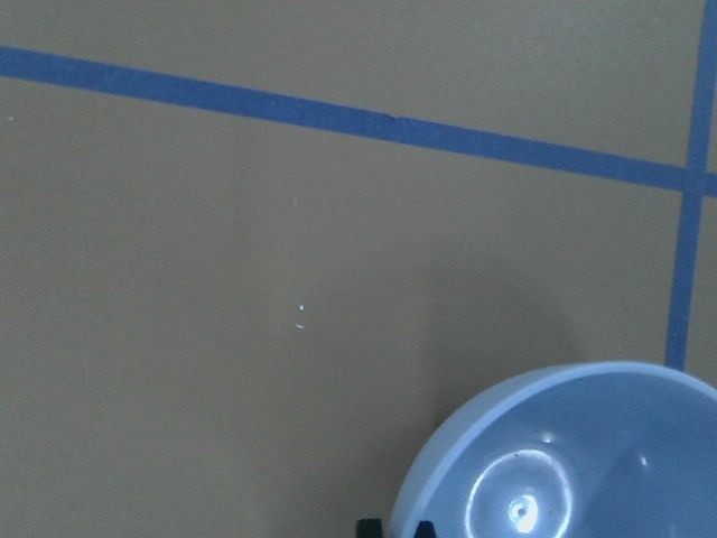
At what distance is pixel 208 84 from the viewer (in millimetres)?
181

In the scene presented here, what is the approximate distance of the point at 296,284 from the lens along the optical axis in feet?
0.615

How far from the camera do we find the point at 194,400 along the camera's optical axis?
0.182 m

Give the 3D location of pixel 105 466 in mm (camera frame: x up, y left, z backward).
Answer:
(-67, 87, -178)

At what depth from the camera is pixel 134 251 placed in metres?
0.178

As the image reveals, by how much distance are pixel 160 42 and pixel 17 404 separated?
13.1 centimetres

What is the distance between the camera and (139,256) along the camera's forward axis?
0.178 m

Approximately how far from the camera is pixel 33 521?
174 mm

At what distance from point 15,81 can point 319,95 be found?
10.1cm

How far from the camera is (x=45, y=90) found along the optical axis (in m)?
0.172

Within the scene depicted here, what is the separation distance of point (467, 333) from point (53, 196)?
0.505 feet

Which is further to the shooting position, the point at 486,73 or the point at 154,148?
the point at 486,73

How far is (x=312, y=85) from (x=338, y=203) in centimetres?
4.3

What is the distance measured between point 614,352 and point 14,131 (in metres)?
0.235

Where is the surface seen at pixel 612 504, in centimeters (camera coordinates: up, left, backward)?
(-8.7, -9.4, -19.2)

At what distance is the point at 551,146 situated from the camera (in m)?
0.203

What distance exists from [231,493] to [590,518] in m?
0.134

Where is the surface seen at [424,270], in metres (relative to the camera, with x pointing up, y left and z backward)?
(0.000, -0.025, -0.196)

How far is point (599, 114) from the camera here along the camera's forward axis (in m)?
0.207
